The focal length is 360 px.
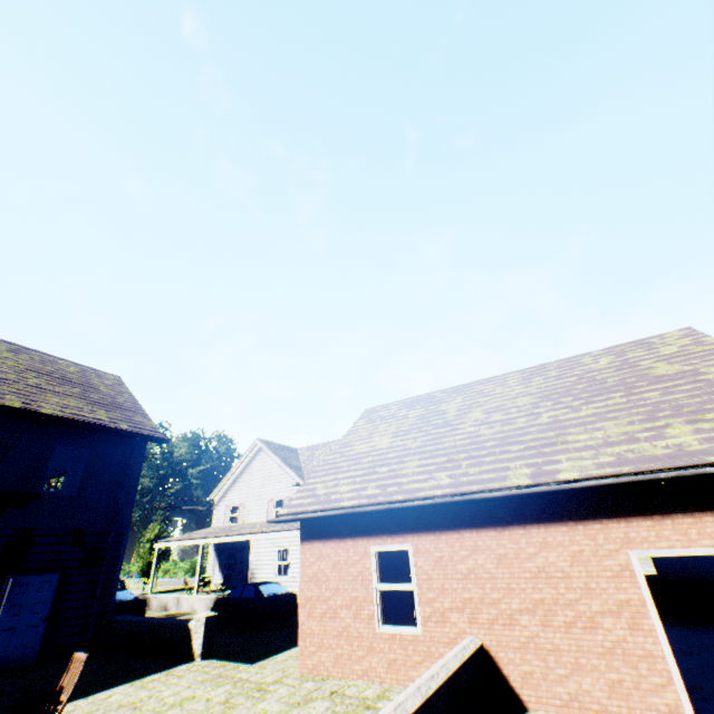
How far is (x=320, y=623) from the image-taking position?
819 centimetres

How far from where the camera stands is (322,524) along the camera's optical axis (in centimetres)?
909

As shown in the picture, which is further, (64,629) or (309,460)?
(309,460)

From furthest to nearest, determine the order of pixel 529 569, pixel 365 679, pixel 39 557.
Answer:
pixel 39 557 → pixel 365 679 → pixel 529 569

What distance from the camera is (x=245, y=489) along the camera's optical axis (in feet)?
101

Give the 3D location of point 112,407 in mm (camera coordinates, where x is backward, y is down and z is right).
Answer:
(-15266, 2171, -10471)

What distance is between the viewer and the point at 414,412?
13.0 meters

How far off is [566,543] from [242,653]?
11.2m

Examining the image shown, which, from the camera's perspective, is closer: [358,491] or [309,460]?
[358,491]

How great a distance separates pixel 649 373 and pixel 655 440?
10.9 ft

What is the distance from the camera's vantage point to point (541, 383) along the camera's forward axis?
11.1 m

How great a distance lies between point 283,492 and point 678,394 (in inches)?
1045

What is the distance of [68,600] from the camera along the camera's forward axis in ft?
37.2

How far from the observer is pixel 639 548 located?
5914 millimetres

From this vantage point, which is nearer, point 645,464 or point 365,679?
point 645,464

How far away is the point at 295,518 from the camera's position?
9086mm

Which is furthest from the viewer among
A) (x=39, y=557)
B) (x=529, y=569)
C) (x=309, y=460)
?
(x=309, y=460)

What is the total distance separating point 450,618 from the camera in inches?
273

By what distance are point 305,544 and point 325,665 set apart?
2.43 metres

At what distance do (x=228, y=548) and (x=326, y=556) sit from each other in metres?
25.5

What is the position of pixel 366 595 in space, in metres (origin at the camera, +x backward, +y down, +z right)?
(-7.89, 5.27, 0.21)

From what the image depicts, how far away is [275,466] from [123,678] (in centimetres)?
2192

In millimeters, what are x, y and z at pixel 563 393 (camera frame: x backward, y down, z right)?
(-9891, 1005, 5733)
